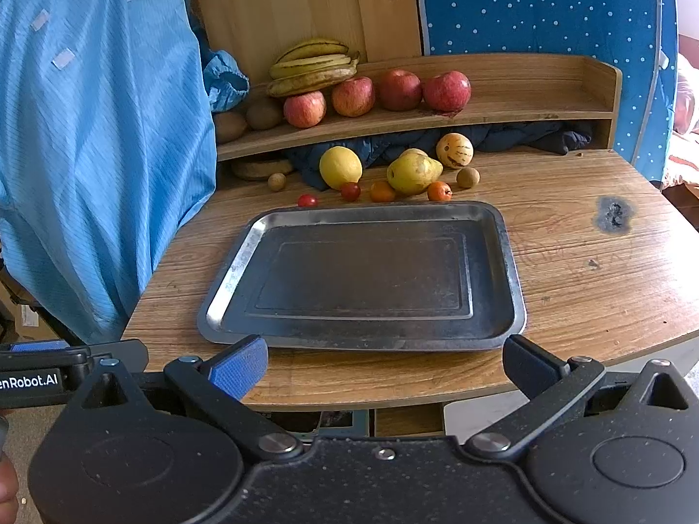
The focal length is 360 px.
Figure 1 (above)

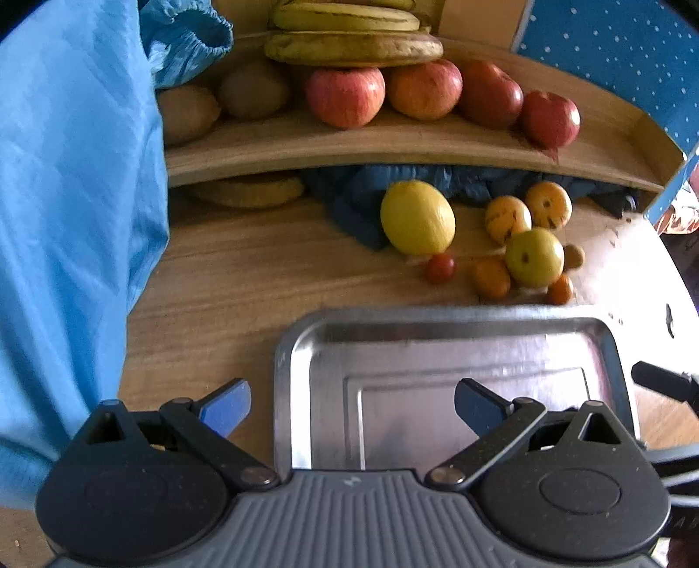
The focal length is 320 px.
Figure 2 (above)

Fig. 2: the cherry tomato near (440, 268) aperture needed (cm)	3
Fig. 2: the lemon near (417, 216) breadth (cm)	6
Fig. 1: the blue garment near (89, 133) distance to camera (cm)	31
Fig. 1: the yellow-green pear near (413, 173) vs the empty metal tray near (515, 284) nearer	empty metal tray
